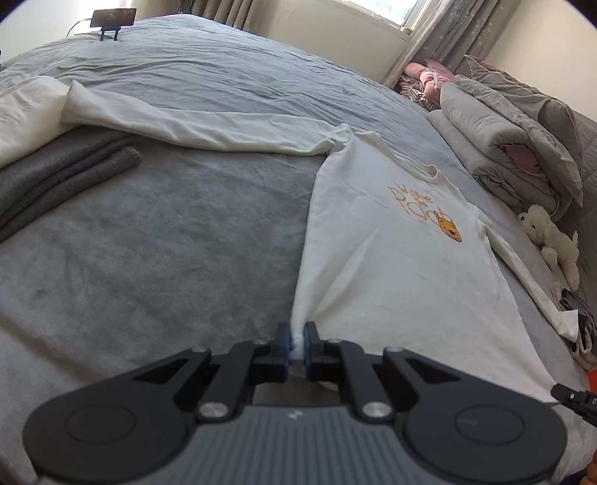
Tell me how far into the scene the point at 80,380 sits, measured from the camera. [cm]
10.6 centimeters
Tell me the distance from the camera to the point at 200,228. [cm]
20.4 centimeters
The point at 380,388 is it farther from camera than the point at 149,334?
nope
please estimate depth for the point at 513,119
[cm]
61.4 centimeters
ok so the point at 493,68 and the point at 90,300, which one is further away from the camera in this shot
the point at 493,68
